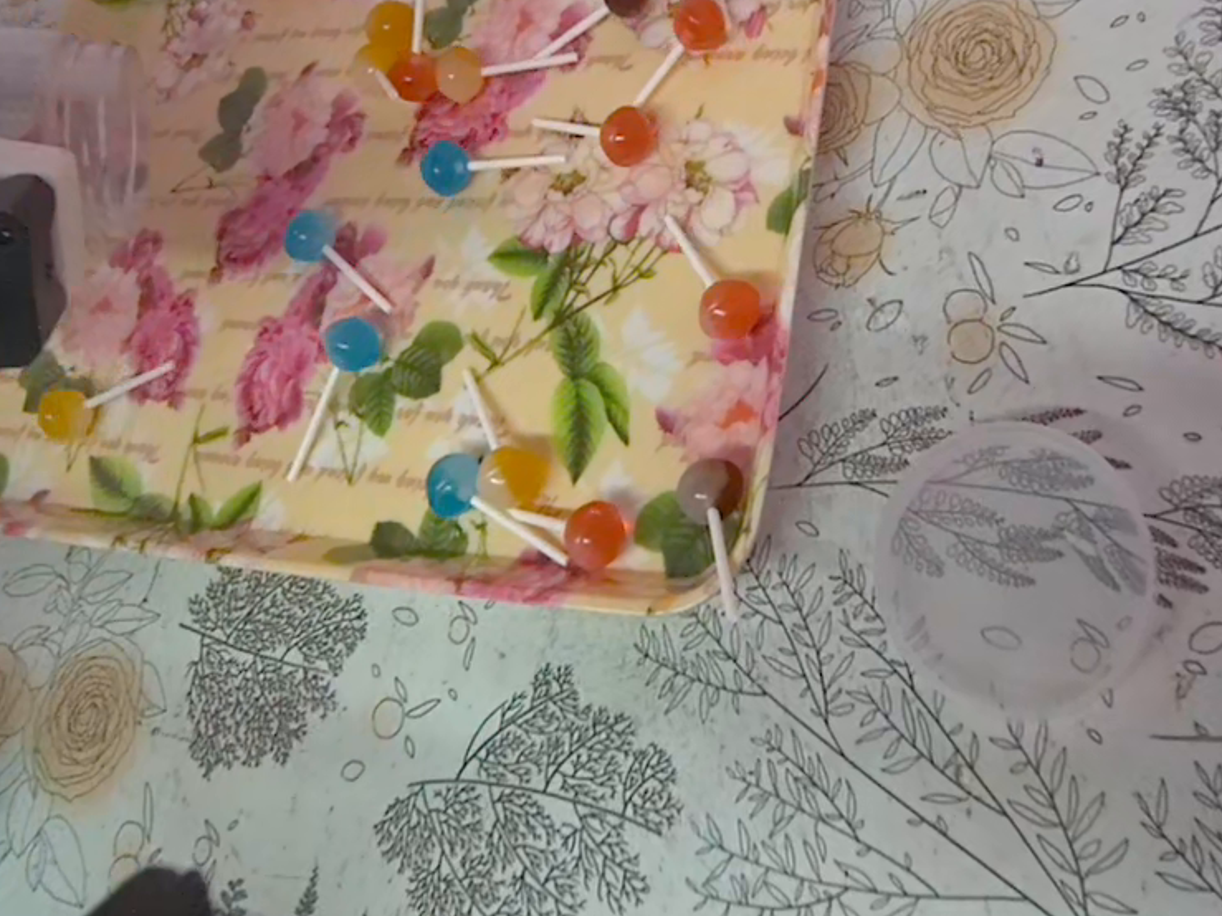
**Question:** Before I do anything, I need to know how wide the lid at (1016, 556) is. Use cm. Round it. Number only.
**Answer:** 6

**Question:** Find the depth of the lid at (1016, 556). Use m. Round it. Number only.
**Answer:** 0.23

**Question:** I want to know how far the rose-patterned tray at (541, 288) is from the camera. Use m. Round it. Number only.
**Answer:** 0.30

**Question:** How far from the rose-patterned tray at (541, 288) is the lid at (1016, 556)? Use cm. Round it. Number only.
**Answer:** 14

